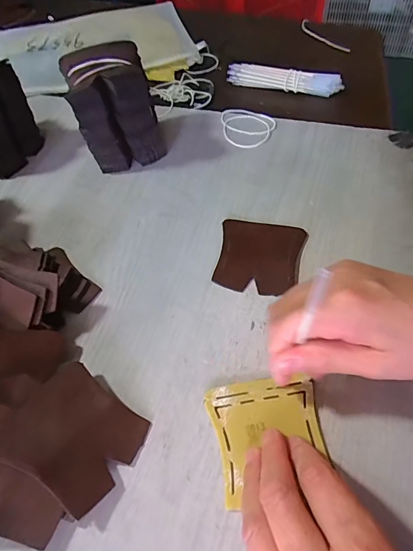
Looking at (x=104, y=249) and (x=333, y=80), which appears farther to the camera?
(x=333, y=80)

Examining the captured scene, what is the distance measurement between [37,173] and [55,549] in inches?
14.44

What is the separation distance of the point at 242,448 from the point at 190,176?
0.924 ft

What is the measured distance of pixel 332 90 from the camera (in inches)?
19.35

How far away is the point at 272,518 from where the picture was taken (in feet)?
0.642

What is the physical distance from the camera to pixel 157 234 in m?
0.376

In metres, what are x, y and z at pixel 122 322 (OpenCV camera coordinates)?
(-0.069, 0.038, 0.319)

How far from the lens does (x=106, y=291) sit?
0.340 m

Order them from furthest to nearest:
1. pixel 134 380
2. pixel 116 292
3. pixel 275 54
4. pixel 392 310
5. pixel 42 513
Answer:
pixel 275 54, pixel 116 292, pixel 134 380, pixel 42 513, pixel 392 310

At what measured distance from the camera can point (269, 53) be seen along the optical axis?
1.949 feet

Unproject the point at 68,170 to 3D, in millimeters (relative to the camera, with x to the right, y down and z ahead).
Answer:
(-156, -119, 442)

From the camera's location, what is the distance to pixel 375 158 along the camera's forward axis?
1.366 feet

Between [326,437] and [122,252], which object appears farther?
[122,252]

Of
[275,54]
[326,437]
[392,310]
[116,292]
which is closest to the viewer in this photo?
[392,310]

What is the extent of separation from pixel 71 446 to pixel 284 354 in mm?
147

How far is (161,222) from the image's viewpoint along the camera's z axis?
0.385m

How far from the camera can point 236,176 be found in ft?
1.366

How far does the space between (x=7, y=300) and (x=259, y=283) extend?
0.200 metres

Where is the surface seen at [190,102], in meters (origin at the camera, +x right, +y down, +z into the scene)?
(-0.022, -0.227, 0.511)

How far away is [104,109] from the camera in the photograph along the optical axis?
0.376 metres

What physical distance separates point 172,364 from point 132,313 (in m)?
0.058

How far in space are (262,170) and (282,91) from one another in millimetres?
162

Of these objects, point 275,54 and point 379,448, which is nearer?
point 379,448
